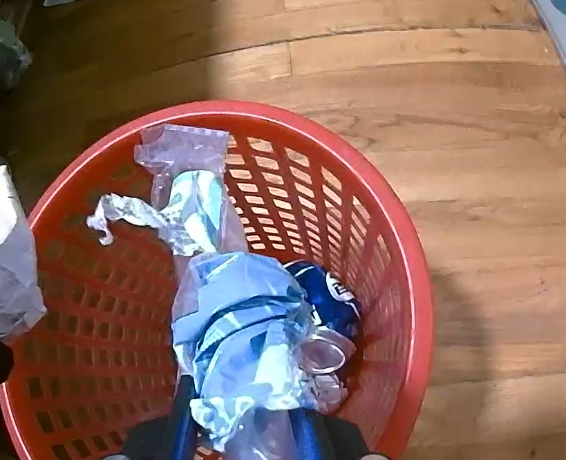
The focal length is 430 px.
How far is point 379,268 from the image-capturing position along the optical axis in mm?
246

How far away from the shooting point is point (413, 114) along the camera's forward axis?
0.496m

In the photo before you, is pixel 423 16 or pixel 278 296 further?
pixel 423 16

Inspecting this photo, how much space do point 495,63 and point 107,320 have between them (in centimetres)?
56.2

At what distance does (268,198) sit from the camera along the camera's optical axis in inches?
12.77

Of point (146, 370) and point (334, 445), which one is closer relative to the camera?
point (334, 445)

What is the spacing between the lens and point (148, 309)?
0.384m

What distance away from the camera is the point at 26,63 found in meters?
0.695

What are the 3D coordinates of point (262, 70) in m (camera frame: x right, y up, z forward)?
(-0.025, 0.224, 0.563)

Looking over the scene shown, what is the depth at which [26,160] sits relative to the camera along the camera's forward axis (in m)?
0.623

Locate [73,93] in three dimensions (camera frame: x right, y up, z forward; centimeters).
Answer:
(-35.1, 24.6, 64.2)

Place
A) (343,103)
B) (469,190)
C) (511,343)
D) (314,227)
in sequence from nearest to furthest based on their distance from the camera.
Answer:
(314,227), (511,343), (469,190), (343,103)

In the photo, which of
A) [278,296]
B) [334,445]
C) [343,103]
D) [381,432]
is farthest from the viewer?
[343,103]

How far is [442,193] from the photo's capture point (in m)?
0.460

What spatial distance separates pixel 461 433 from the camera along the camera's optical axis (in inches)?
14.89

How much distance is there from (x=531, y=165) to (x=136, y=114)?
0.542 metres

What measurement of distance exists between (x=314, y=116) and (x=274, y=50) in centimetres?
13.5

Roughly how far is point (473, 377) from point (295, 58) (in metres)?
0.458

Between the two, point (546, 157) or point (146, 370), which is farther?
point (546, 157)

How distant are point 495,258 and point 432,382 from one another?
151 millimetres

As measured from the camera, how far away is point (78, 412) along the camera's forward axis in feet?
0.889

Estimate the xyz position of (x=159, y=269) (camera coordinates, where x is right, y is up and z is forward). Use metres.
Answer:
(-0.116, -0.037, 0.388)
